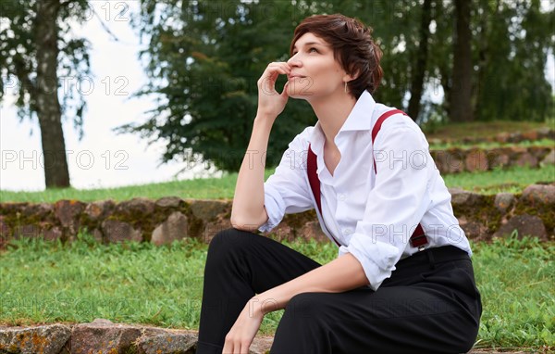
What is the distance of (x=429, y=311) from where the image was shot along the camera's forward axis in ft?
7.68

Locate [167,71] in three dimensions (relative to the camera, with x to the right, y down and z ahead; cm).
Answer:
(-203, -195, 1274)

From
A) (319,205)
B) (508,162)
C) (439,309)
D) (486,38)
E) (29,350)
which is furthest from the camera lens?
(486,38)

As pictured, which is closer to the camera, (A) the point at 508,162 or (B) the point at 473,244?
(B) the point at 473,244

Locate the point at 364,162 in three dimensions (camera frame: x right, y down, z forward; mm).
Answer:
(325, -53, 2555)

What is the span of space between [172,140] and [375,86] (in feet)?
34.1

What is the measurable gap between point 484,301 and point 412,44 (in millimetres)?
11136

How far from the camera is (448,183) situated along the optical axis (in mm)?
8461

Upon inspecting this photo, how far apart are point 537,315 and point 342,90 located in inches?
68.3

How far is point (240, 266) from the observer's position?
2633mm

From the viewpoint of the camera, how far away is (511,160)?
416 inches

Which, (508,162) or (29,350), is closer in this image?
(29,350)

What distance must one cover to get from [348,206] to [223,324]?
643 mm

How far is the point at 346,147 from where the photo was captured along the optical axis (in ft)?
8.47

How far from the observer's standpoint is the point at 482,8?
16312mm

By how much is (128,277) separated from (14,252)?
216 centimetres

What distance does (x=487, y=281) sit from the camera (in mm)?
4820

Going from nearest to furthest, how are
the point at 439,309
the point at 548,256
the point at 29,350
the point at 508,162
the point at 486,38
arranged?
the point at 439,309 < the point at 29,350 < the point at 548,256 < the point at 508,162 < the point at 486,38

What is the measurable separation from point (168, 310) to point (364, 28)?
85.0 inches

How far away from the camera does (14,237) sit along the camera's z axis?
292 inches

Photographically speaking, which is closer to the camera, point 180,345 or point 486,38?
point 180,345

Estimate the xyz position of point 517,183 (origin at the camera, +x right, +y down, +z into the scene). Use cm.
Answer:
(276, 7, 791)

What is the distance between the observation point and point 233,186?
8242mm
